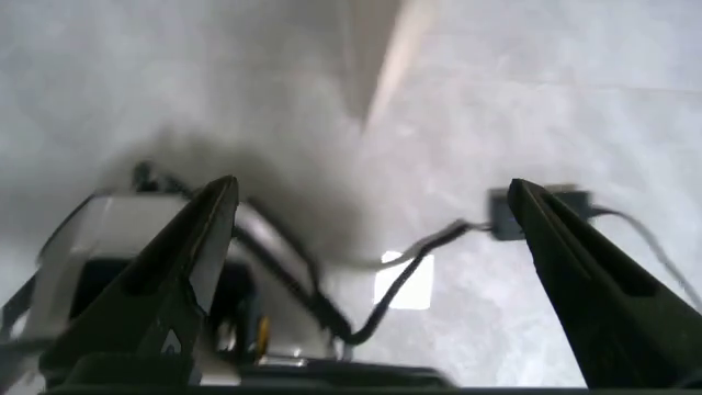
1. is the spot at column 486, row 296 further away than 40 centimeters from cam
yep
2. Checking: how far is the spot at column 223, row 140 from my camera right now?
about 79.3 centimeters
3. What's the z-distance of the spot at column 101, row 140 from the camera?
about 79.5 centimeters
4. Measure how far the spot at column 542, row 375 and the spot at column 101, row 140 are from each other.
about 114.6 centimeters
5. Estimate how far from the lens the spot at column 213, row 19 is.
about 78.0 centimeters
